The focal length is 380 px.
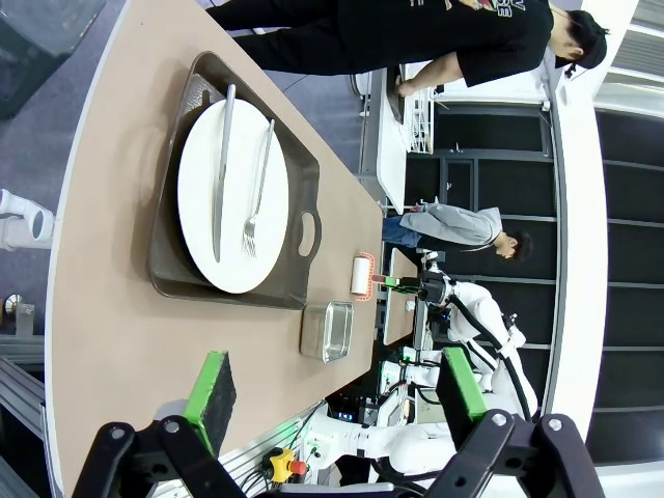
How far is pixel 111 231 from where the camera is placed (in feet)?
1.027

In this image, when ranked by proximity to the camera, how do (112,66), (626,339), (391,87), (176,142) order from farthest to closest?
(626,339) → (391,87) → (176,142) → (112,66)

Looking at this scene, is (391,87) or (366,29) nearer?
(366,29)

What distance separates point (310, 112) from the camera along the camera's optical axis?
2423 mm

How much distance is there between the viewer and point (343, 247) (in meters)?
0.958

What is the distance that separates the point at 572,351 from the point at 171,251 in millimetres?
4302

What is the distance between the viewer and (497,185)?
13.766 ft

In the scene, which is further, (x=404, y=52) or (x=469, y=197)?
(x=469, y=197)

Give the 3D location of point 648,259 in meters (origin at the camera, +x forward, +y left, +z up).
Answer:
(3.183, -3.600, -0.061)

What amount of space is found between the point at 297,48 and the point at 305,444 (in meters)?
1.298

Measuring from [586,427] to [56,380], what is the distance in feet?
15.473

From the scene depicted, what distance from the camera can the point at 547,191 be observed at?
394.2 centimetres

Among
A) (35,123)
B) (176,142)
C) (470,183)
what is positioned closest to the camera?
(176,142)

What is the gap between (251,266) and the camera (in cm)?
52.1

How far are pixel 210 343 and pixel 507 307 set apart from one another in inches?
166.38

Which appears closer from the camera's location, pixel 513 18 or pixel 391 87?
pixel 513 18

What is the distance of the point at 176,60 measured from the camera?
14.47 inches

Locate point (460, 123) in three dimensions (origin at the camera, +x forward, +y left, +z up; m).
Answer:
(4.435, -1.646, 1.668)

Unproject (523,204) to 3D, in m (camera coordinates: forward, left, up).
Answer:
(4.050, -2.276, 0.588)

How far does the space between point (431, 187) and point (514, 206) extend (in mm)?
1058

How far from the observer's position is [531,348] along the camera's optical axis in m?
3.842

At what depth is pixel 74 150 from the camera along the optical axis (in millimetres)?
265

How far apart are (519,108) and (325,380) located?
4.592 metres
